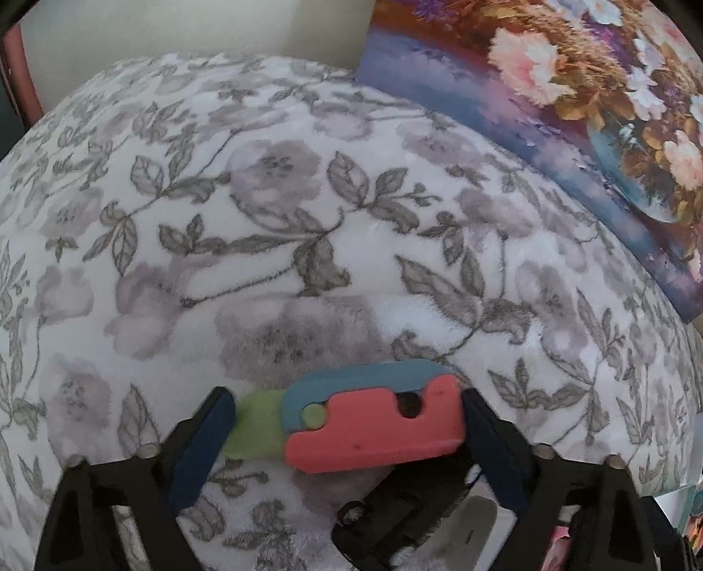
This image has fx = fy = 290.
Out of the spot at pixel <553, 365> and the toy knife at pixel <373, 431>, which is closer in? The toy knife at pixel <373, 431>.
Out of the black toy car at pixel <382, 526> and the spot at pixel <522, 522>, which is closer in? The spot at pixel <522, 522>.
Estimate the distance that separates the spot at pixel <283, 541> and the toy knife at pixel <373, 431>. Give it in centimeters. Approx. 6.9 centimeters.
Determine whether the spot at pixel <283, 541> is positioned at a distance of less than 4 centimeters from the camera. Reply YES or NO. NO.
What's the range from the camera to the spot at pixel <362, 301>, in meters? Approx. 0.141 meters.
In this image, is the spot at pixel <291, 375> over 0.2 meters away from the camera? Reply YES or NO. NO.
